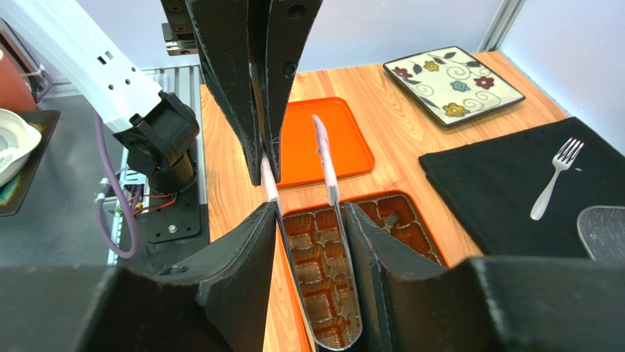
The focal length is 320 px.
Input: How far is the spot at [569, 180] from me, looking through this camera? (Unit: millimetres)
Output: roughly 513 millimetres
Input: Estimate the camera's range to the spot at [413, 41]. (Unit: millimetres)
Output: roughly 756 millimetres
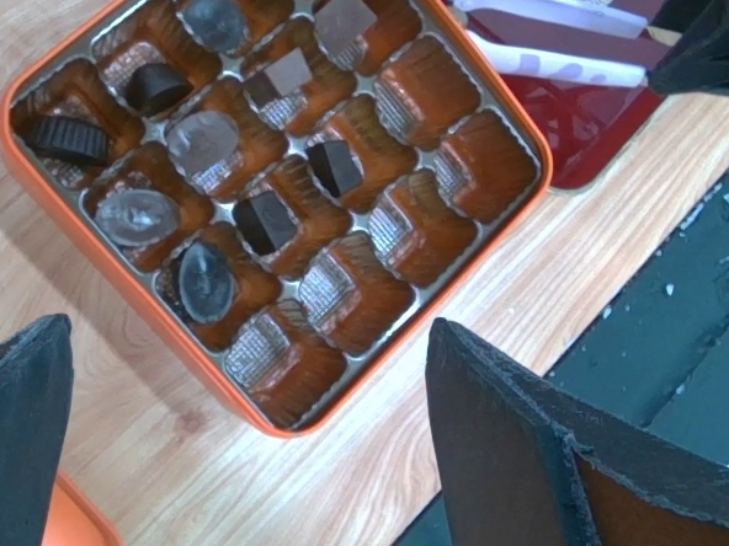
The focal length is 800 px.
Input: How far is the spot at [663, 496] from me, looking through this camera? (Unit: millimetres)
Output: roughly 75 millimetres
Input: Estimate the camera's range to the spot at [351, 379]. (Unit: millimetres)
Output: roughly 340 millimetres
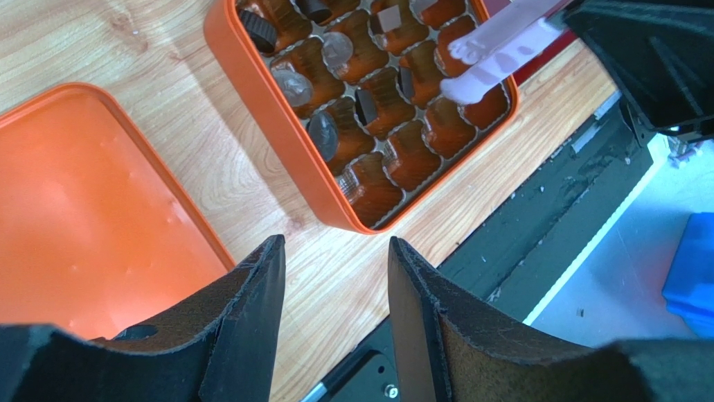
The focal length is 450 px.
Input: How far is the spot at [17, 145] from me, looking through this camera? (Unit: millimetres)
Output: roughly 243 millimetres
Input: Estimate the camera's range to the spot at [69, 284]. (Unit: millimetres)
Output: roughly 259 millimetres
